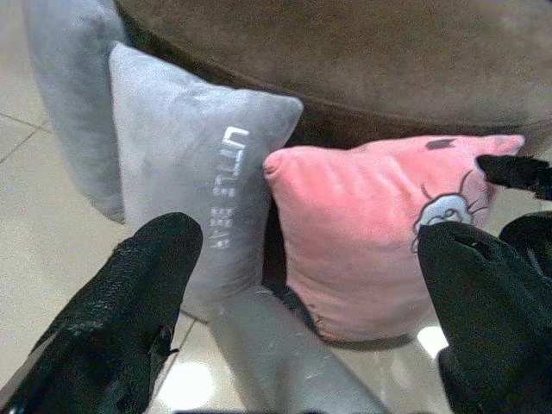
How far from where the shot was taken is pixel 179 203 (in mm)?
401

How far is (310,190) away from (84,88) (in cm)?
34.0

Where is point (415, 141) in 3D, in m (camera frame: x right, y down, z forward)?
(0.145, -0.071, 0.377)

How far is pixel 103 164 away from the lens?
0.565m

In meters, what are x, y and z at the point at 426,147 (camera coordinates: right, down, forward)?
(0.154, -0.062, 0.369)

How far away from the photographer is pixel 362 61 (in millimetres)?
366

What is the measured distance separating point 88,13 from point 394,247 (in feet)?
1.436

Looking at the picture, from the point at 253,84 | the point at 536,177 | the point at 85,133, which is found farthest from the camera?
the point at 85,133

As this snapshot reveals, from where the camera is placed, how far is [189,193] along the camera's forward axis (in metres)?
0.389

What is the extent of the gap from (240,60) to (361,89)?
0.453 ft

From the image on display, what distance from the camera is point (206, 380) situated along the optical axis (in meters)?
0.547

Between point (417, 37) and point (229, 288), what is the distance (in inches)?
14.83

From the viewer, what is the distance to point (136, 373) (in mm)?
65

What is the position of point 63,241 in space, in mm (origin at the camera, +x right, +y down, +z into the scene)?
(-402, 65, 652)

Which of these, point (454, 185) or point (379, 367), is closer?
point (454, 185)

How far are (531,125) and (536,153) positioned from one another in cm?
6.4

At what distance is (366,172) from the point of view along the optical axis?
0.351 metres

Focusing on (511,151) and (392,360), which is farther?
(392,360)

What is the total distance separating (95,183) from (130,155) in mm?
240

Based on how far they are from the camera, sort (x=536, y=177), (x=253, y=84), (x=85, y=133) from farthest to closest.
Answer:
(x=85, y=133)
(x=253, y=84)
(x=536, y=177)

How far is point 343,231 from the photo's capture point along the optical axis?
1.202 ft

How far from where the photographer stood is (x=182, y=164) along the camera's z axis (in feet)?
1.231

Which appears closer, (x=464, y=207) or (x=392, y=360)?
(x=464, y=207)
